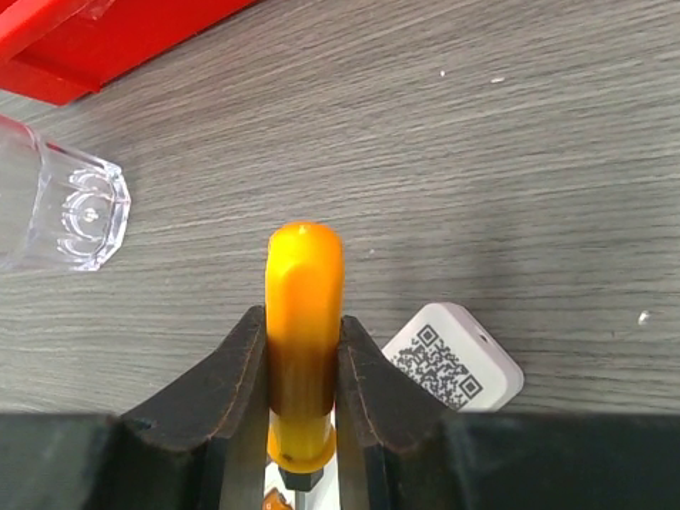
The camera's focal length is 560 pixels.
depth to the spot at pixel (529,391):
0.173 m.
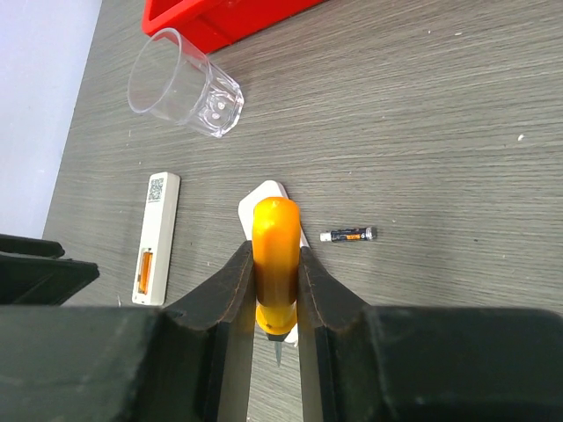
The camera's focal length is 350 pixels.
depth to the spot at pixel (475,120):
0.223 m.
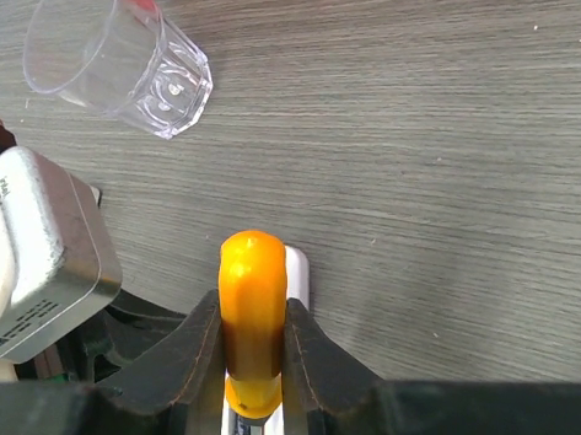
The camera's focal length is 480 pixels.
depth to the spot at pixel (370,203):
0.244 m.
